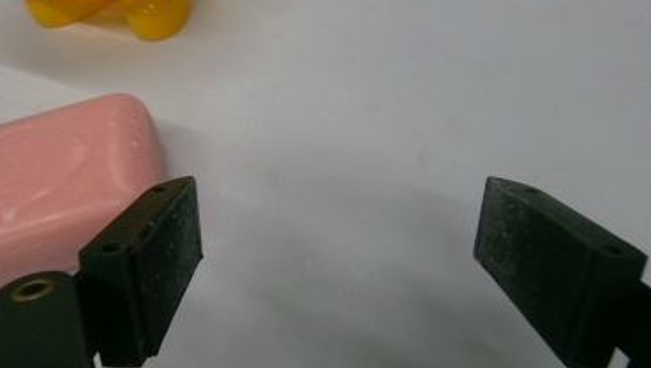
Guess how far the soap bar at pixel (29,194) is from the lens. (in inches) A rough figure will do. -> 4 inches.
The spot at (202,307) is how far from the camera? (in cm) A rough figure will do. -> 12 centimetres.
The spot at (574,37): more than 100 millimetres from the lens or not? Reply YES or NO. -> YES.
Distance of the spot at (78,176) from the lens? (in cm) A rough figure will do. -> 11 centimetres.
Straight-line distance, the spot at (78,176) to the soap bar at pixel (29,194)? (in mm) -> 14 millimetres.
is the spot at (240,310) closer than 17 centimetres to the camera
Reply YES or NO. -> YES.
